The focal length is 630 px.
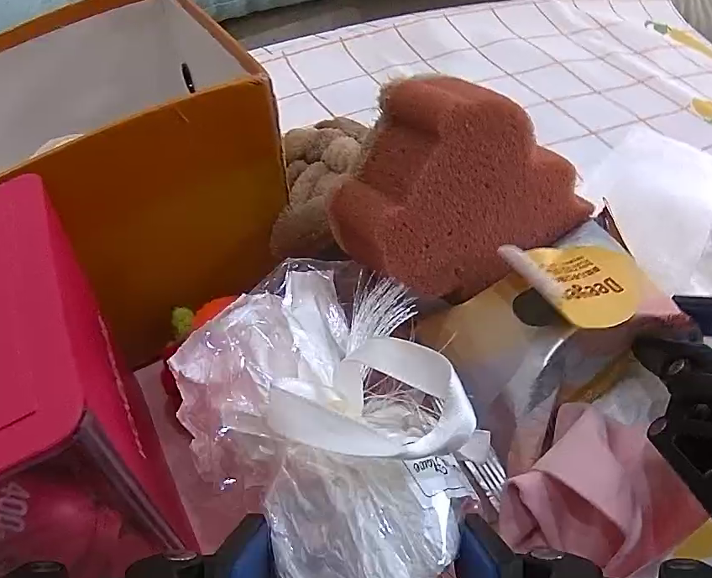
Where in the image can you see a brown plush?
(317, 174)

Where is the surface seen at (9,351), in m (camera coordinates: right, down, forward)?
(-0.084, 0.012, 0.135)

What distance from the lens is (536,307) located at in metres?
0.21

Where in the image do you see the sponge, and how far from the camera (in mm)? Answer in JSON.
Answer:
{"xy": [452, 190], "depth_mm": 204}

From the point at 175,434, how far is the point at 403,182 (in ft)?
0.47

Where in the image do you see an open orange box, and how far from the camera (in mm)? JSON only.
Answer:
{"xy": [166, 190], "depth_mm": 230}

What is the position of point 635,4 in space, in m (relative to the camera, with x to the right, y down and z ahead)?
(0.296, -0.321, 0.584)

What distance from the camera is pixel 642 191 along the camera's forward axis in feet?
0.91

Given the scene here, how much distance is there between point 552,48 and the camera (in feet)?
1.64

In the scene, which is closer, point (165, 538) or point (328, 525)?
point (328, 525)

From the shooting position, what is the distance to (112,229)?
0.23 m

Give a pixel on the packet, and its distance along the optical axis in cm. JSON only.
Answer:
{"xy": [569, 325], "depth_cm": 20.3}

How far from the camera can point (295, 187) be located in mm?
278

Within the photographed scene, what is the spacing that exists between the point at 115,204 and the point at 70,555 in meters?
0.13

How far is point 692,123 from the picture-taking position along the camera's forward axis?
414 millimetres

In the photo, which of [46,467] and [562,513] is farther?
[562,513]

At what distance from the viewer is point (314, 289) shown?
16.4 centimetres

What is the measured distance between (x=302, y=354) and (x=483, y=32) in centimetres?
45.4

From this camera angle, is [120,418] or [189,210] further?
[189,210]

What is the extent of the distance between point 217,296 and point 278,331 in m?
0.12

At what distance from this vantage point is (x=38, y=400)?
125 millimetres

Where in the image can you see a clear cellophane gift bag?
(342, 425)
